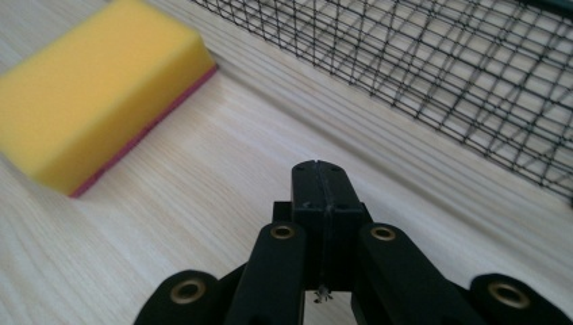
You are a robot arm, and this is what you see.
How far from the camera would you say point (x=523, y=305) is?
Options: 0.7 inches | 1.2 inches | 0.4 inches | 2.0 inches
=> 2.0 inches
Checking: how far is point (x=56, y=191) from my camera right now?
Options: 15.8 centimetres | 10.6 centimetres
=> 15.8 centimetres
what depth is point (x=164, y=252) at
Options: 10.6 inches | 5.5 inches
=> 5.5 inches
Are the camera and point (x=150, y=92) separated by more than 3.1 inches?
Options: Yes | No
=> Yes
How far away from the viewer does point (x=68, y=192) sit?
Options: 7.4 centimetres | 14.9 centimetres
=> 14.9 centimetres
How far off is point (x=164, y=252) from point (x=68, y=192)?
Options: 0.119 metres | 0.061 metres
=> 0.061 metres
